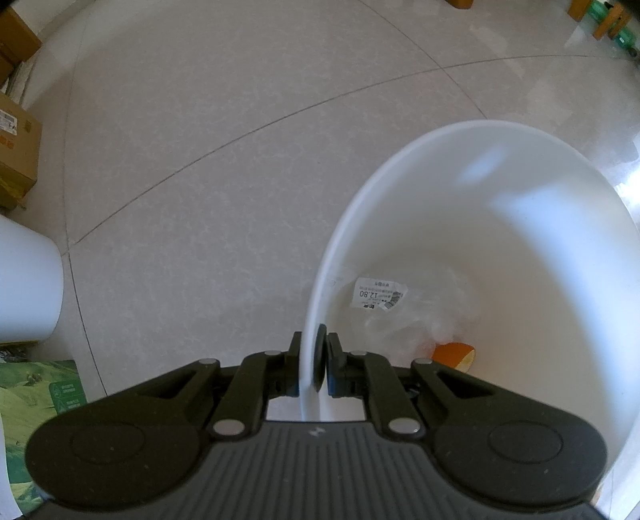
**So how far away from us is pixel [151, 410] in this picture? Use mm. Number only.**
58

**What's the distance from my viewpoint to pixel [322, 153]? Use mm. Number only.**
327

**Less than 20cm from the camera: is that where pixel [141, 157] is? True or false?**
false

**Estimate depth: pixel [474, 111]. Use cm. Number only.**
31.3

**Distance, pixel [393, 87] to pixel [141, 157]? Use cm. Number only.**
37.7

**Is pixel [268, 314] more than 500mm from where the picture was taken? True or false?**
false

